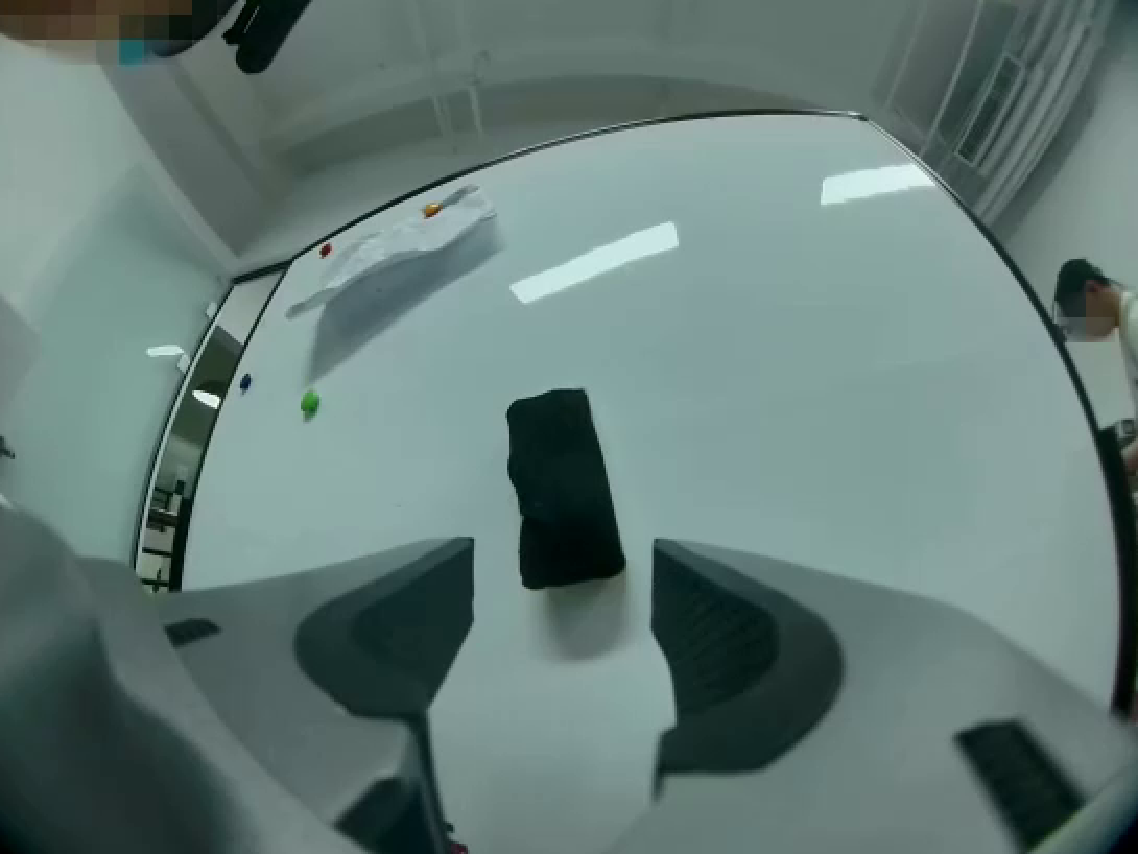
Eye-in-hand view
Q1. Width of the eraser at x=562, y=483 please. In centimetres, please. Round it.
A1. Roughly 5 centimetres

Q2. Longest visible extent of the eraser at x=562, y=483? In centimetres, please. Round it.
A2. Roughly 11 centimetres

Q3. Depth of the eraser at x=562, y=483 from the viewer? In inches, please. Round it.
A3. Roughly 6 inches

